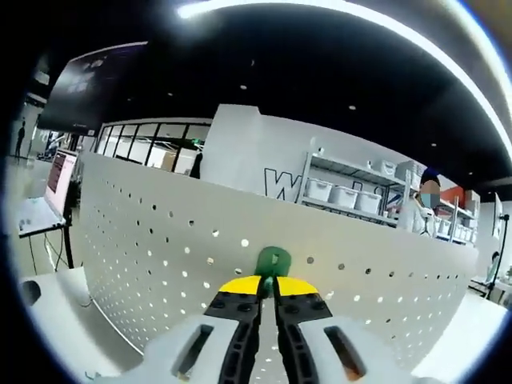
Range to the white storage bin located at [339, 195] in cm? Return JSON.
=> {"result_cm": 200.2}
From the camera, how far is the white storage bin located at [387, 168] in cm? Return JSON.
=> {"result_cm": 198.7}
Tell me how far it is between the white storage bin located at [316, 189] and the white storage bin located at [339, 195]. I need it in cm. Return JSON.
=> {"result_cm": 33.2}
